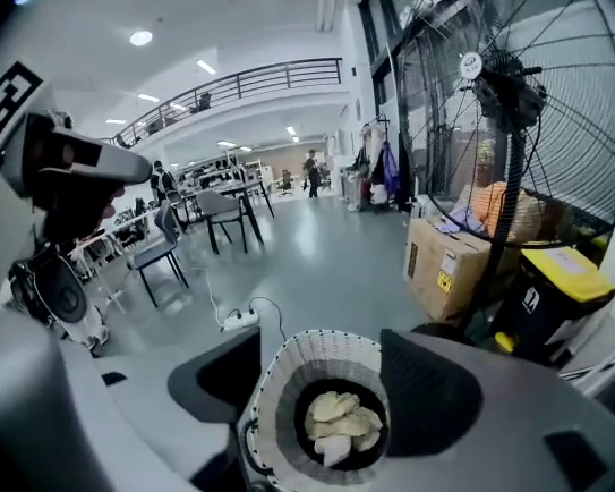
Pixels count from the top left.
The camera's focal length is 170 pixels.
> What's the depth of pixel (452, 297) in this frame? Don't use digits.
Sixty-five centimetres
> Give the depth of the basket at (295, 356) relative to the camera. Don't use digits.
Forty-six centimetres
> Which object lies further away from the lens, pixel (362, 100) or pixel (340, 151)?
Pixel (340, 151)
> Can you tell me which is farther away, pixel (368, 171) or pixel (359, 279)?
Pixel (368, 171)
